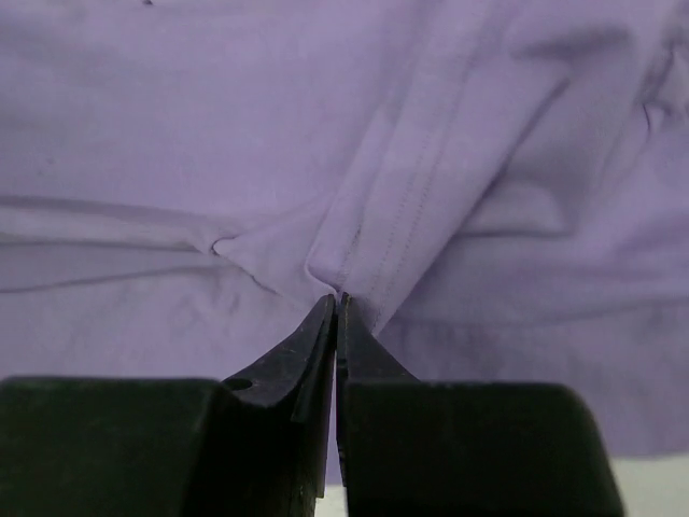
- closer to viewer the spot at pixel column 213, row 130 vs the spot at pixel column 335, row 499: the spot at pixel column 335, row 499
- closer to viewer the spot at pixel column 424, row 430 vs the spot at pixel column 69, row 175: the spot at pixel column 424, row 430
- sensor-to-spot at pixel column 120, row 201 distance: 186 millimetres
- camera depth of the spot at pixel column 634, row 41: 164 millimetres
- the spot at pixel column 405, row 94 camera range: 176 millimetres
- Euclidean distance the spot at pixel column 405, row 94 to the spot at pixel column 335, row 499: 152 millimetres
